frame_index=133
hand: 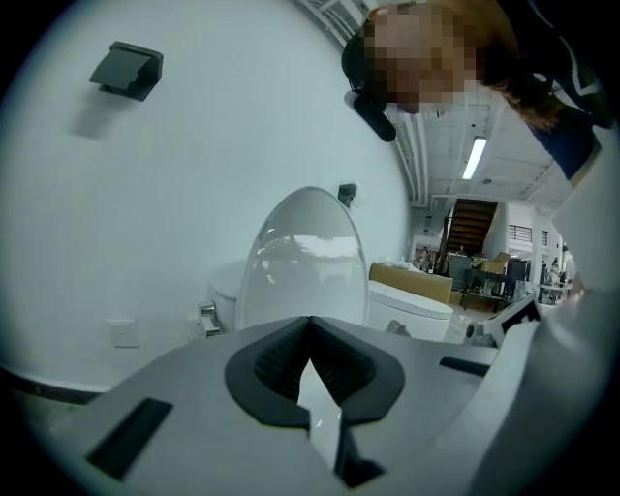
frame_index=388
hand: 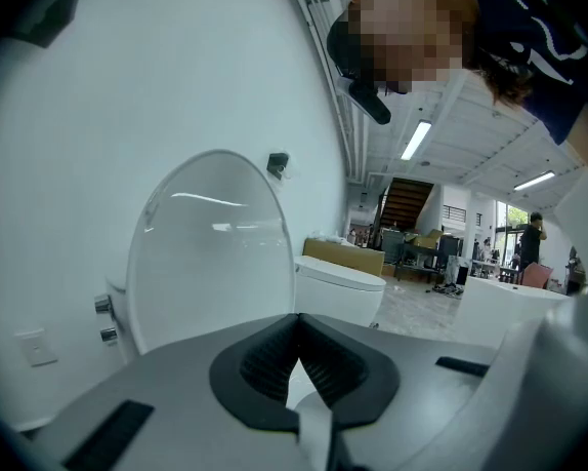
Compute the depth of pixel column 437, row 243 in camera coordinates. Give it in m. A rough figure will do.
3.1 m
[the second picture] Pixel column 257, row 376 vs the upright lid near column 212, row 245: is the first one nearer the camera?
yes
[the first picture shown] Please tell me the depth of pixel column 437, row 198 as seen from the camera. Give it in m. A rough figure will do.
3.2 m
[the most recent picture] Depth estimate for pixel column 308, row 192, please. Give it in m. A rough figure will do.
1.6 m
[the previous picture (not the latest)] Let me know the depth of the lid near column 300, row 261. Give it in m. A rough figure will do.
0.3 m
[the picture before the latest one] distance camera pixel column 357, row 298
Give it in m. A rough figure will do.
0.4 m
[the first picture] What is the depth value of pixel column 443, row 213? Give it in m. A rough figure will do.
3.8 m
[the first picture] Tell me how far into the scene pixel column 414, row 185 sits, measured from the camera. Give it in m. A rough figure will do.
3.0 m
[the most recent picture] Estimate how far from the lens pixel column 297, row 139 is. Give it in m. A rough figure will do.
1.2 m
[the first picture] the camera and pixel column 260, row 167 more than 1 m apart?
no
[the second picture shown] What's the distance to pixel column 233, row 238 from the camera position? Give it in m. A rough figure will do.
0.3 m
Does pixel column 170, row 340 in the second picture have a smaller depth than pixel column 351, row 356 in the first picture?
no
